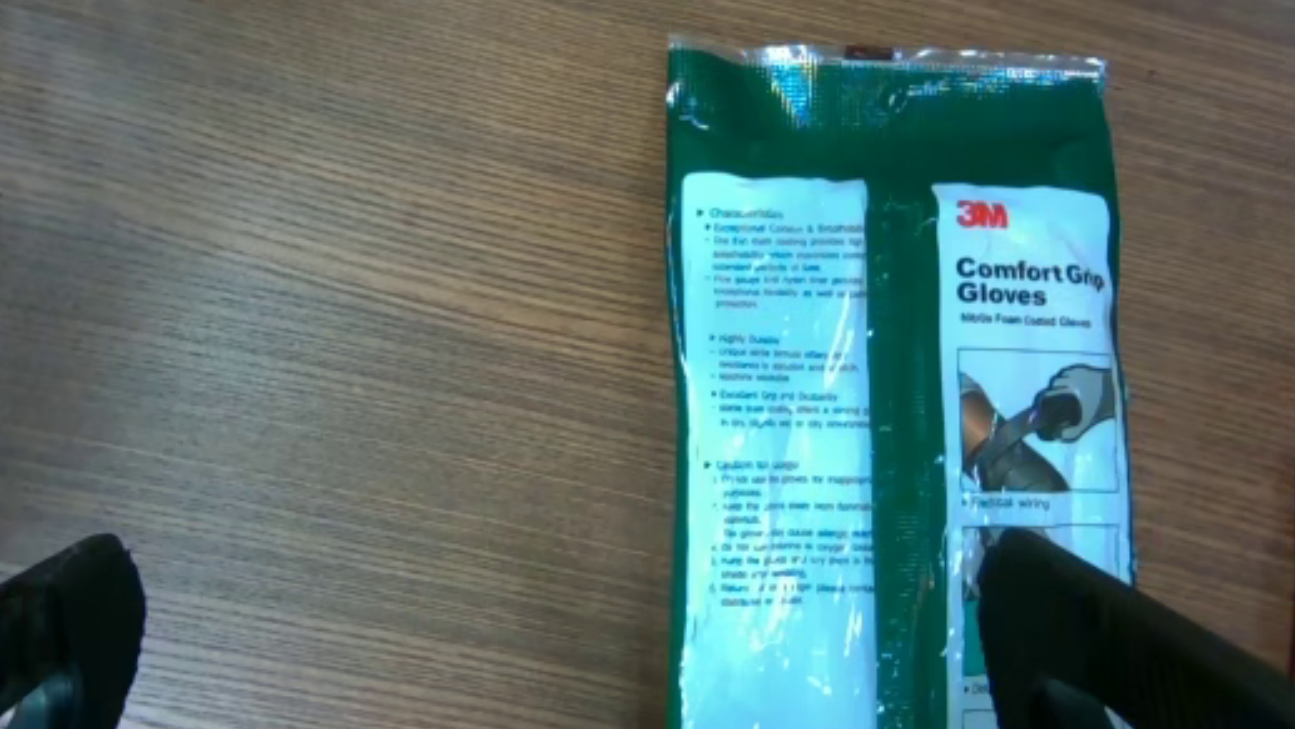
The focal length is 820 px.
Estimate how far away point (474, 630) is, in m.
0.223
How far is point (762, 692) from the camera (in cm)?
20.9
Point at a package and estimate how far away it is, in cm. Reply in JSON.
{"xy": [895, 229], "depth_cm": 23.0}
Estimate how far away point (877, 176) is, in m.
0.235
